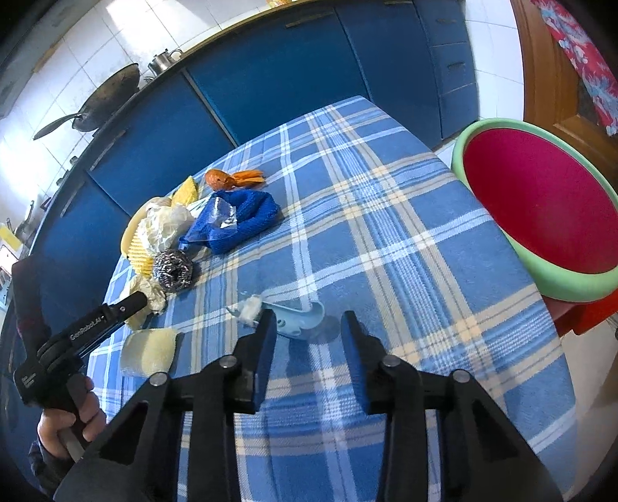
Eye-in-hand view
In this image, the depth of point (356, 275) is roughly 0.153 m.
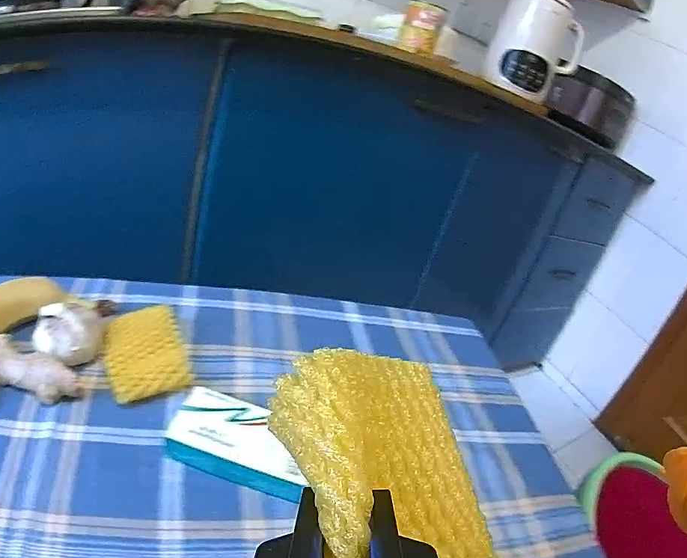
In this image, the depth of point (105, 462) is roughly 0.235 m.
